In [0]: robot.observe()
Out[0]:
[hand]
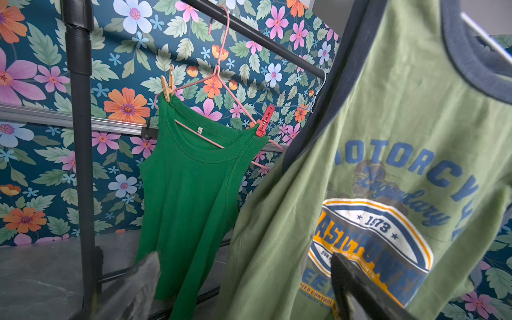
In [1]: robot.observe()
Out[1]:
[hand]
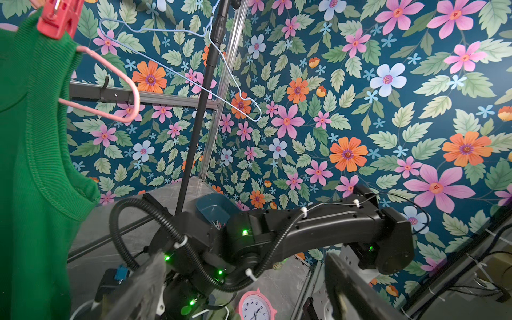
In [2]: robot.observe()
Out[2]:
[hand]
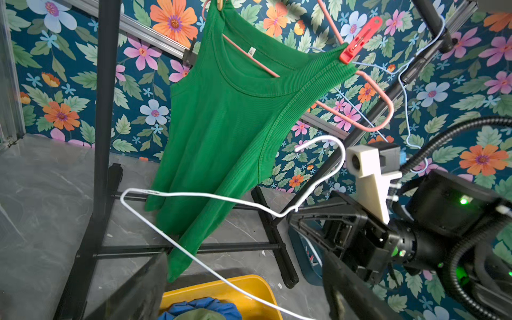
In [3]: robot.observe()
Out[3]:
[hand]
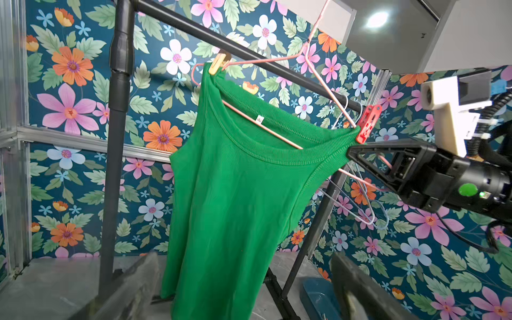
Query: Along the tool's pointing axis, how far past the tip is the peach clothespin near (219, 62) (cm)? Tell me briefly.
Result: Close to 29.3 centimetres.
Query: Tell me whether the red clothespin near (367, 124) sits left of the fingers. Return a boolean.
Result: false
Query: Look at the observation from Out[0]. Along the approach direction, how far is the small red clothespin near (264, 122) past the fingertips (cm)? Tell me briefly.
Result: Close to 25.6 centimetres.
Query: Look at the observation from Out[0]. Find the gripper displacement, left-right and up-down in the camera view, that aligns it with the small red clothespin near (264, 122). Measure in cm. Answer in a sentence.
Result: 3.1 centimetres right and 0.0 centimetres up should do it.
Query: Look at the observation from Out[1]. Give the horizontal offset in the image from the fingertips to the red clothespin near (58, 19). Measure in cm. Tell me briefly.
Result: Approximately 14.9 centimetres left.
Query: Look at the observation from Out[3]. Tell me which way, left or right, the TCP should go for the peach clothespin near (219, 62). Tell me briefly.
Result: Left!
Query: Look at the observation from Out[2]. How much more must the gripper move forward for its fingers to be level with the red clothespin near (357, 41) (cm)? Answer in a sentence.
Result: The red clothespin near (357, 41) is 17.2 centimetres ahead.
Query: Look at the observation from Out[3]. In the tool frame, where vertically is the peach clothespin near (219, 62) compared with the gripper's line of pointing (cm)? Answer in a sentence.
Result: Shift 9.2 centimetres up to line up.
